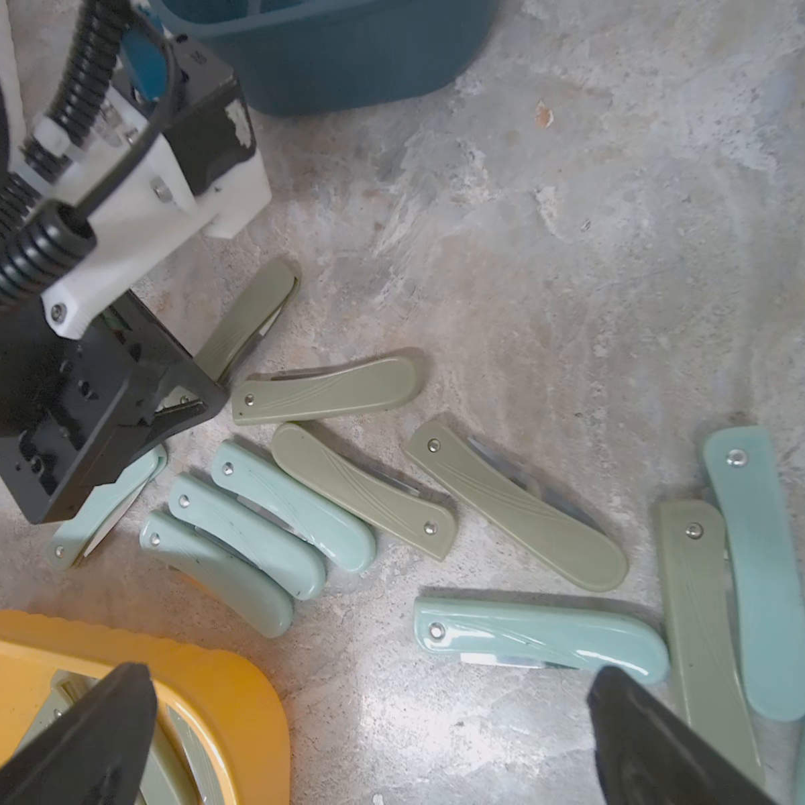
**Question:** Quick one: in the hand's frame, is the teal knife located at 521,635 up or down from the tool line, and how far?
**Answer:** down 6.7 cm

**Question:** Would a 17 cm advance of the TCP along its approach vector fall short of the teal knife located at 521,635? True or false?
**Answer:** false

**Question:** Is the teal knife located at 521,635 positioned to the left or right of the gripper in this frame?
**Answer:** right

